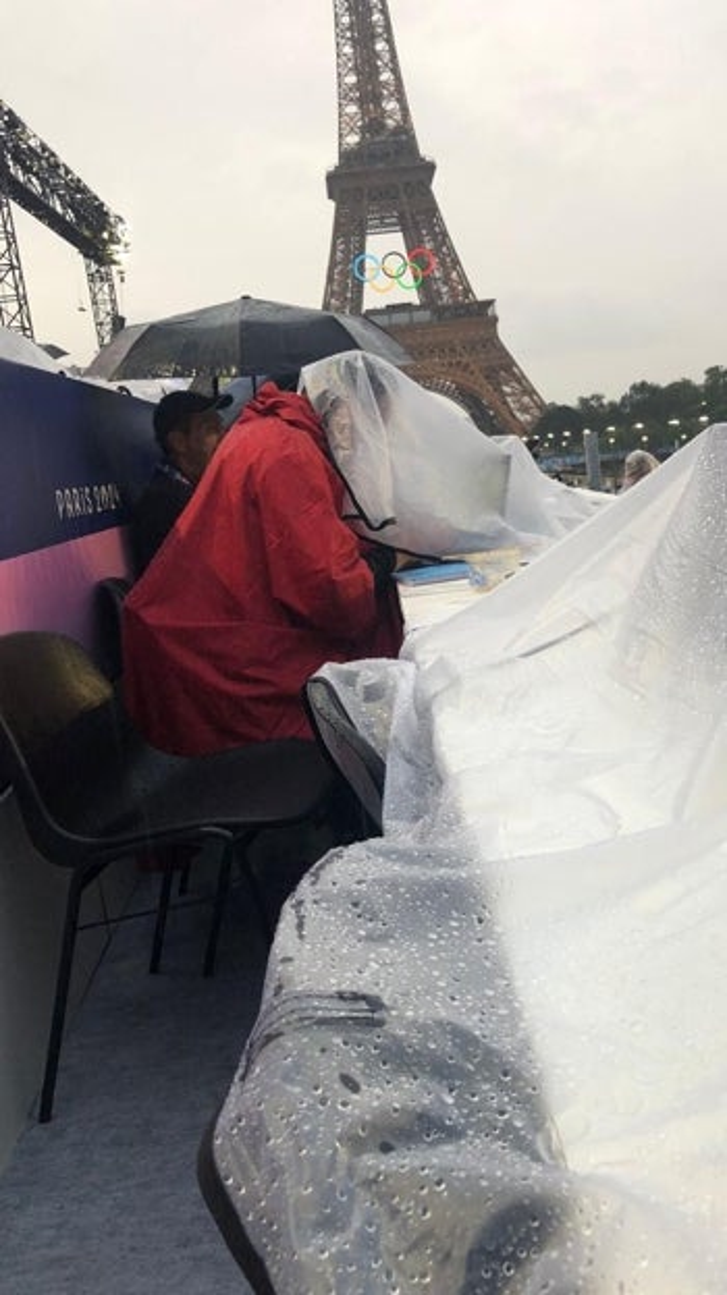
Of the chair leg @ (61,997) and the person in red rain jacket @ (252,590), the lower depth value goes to the chair leg.
